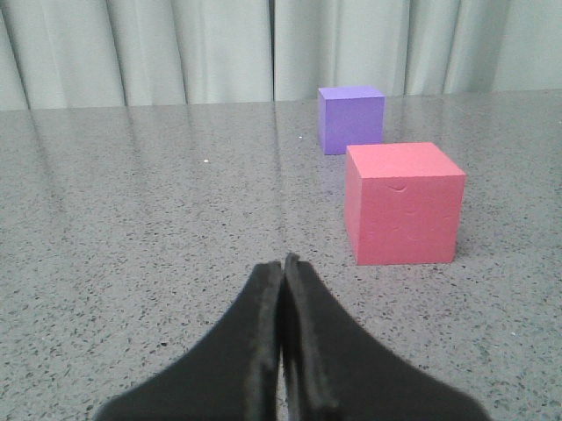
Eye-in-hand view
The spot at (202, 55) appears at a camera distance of 68 cm.
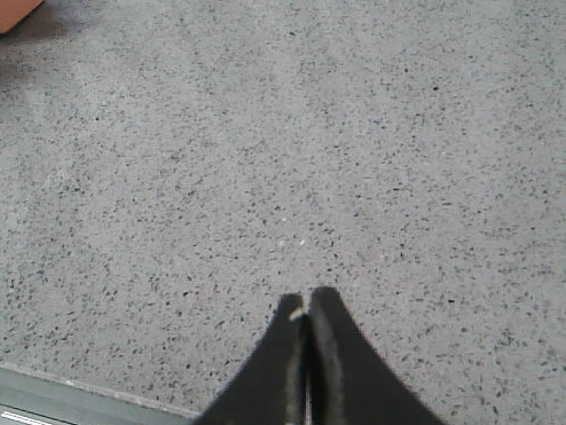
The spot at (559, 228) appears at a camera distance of 26 cm.
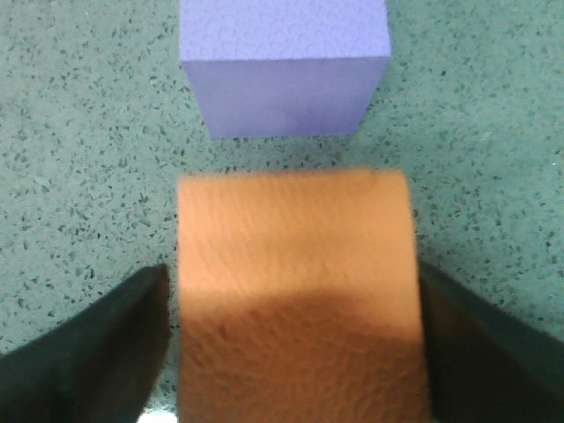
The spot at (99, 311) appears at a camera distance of 8 cm.
